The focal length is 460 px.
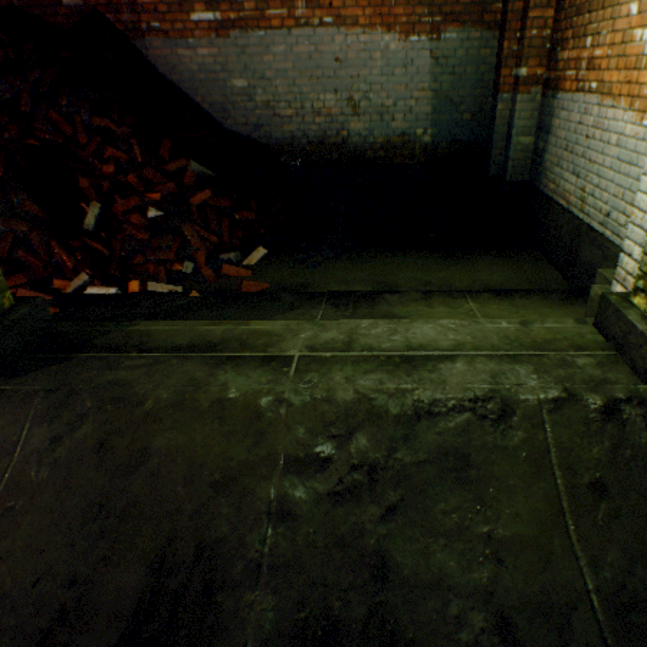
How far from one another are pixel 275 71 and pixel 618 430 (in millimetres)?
6063

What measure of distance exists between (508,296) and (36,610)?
12.1ft

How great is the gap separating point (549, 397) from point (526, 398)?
0.37ft

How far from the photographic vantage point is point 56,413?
2383mm

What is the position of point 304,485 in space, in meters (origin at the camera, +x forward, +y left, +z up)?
(2.04, 0.08, -0.73)

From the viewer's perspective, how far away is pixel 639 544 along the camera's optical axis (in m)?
1.72

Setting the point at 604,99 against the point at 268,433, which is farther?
the point at 604,99

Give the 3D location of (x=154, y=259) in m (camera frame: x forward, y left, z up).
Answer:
(5.32, 1.85, 0.70)

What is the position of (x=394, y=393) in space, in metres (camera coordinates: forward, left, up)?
(2.26, -0.36, -0.35)

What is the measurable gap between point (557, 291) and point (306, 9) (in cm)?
468

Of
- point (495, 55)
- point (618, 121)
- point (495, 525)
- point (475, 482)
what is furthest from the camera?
point (495, 55)

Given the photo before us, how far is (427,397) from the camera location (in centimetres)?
221

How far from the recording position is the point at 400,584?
67.2 inches

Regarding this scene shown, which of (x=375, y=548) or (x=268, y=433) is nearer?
(x=375, y=548)

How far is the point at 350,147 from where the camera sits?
6.63 metres

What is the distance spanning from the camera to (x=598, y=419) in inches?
81.0

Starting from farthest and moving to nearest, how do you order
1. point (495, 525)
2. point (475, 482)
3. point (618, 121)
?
point (618, 121) > point (475, 482) > point (495, 525)

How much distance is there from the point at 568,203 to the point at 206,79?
4.90 m

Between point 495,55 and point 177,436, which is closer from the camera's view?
point 177,436

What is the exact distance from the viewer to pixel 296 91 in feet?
20.9

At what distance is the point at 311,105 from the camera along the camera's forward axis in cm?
643

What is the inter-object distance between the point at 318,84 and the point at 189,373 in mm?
5144

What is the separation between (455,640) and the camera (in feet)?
5.03
